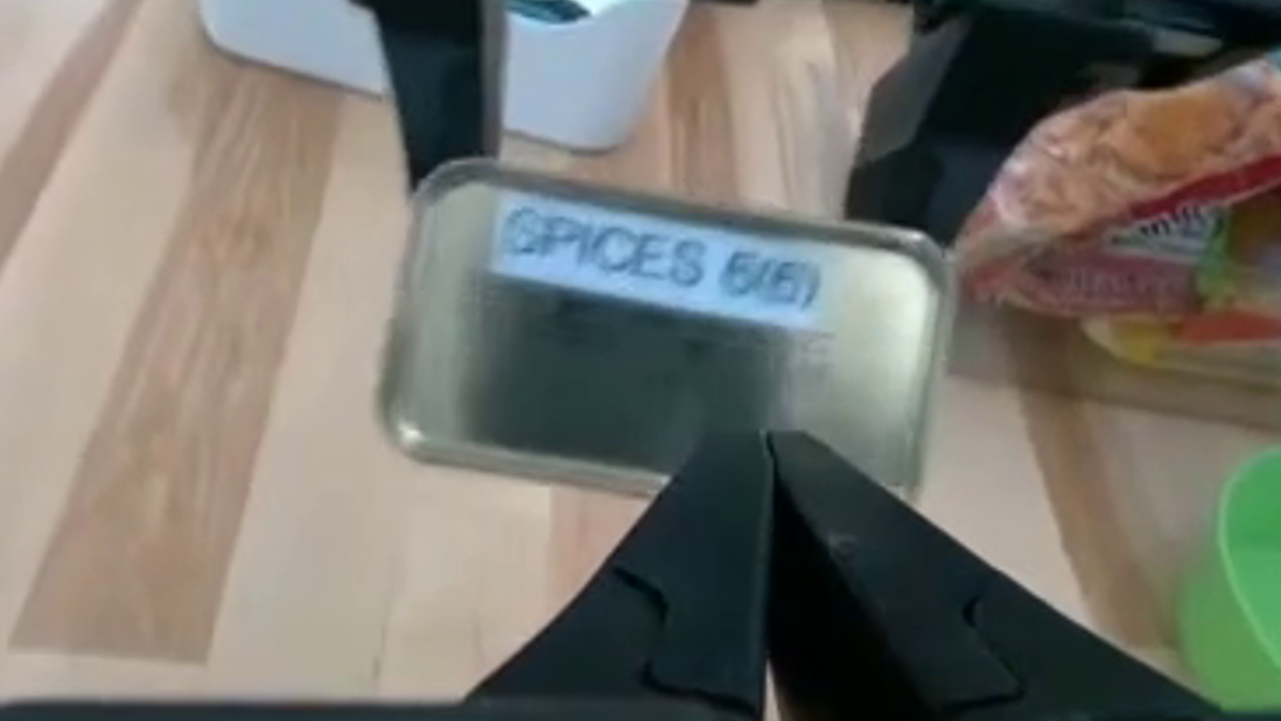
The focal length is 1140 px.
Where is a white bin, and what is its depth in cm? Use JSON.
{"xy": [285, 19], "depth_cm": 43.2}
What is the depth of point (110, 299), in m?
0.35
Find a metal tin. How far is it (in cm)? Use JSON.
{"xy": [628, 323], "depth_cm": 12.1}
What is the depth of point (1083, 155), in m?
0.38
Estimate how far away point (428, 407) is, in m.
0.12
